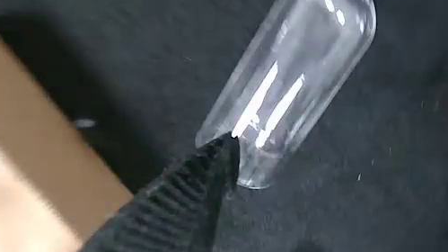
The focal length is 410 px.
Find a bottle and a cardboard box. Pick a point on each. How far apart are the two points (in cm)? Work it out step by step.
Bottle: pixel (316, 32), depth ≈ 18.7 cm
Cardboard box: pixel (55, 192), depth ≈ 18.2 cm
Offset across the image ≈ 13.7 cm
Depth offset = 18.7 - 18.2 = 0.5 cm
Straight-line distance = √(offset across the image² + depth offset²) = √(13.7² + 0.5²) = 13.7 cm
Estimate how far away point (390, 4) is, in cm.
18.0
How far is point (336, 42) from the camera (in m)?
0.187
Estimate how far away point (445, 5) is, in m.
0.177
